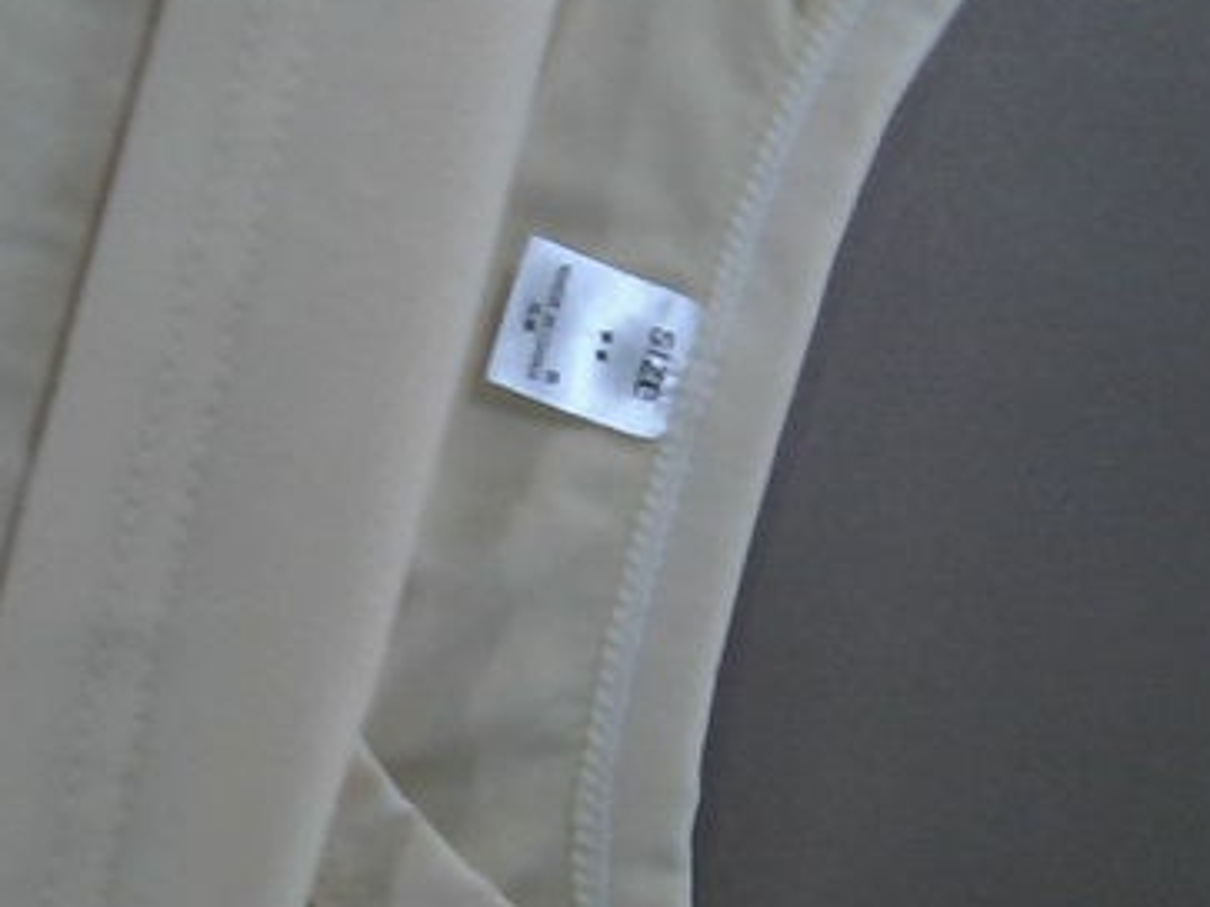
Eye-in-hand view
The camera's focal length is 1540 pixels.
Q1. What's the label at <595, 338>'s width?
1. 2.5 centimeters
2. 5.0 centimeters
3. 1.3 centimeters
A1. 1.

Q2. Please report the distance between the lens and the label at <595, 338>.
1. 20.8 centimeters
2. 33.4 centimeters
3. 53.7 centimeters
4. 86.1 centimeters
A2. 1.

